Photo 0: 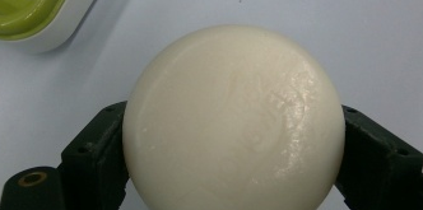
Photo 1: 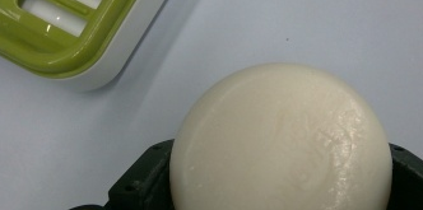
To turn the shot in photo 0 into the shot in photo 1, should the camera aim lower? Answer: no
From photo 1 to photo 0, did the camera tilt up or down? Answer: down
